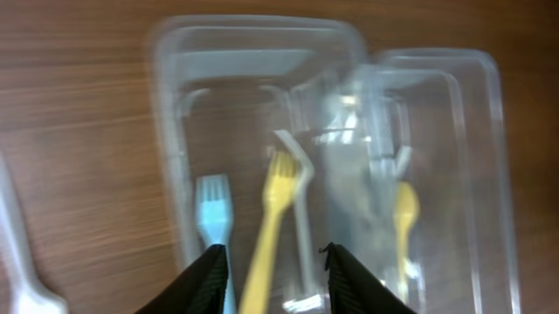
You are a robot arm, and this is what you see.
Question: Turn the picture upside down. Is the yellow spoon at (406, 210) now to the left or right of the white utensil handle at (16, 253)?
Answer: left

Question: If tape were laid horizontally from the left edge of the picture, which would it reach using less tape, the yellow spoon at (406, 210) or the blue fork at (214, 208)?
Answer: the blue fork

Question: Picture this frame reflected across its vertical center line. On which side of the white utensil handle at (16, 253), left or right, does the blue fork at (214, 208) land?
Answer: left

Question: If the yellow spoon at (406, 210) gets picked up only if it is not farther from the camera than the white plastic fork at (33, 300), does the yellow spoon at (406, 210) get picked up?
Answer: no

Question: If the camera's view of one object were obstructed by the other after lining them up, which would be getting obstructed, the white utensil handle at (16, 253) or the yellow spoon at (406, 210)?
Answer: the yellow spoon

